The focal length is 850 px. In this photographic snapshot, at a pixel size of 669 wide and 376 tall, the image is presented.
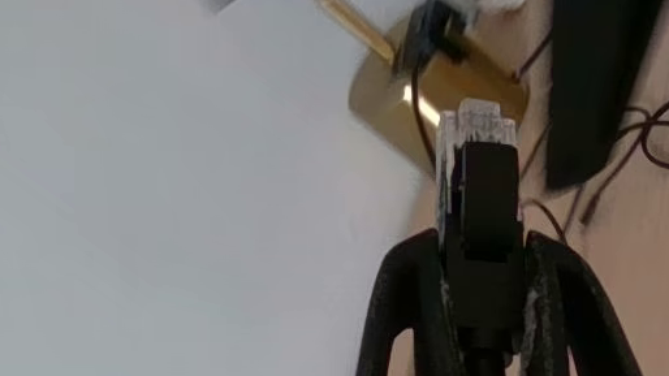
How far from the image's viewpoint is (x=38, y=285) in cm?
55.1

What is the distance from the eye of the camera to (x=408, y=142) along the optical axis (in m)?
0.712

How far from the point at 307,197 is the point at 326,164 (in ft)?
0.126

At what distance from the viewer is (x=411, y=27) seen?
697 mm

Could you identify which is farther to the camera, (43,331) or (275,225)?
(275,225)

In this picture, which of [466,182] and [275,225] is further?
[275,225]

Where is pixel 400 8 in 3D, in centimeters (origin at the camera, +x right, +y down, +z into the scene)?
(6.4, -16.9, 83.7)

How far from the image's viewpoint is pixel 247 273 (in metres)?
0.644

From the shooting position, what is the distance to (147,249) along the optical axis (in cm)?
60.3

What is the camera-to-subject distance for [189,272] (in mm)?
616

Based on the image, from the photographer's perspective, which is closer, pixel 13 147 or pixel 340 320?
pixel 13 147

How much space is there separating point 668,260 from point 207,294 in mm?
319

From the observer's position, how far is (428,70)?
0.665 meters

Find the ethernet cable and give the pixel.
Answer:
[480,207]

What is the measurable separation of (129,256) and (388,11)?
0.370m

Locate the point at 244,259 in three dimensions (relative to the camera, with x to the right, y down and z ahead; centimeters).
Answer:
(-6.8, 5.5, 64.6)

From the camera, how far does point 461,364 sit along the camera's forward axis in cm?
10.2

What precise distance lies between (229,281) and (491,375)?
53.8cm
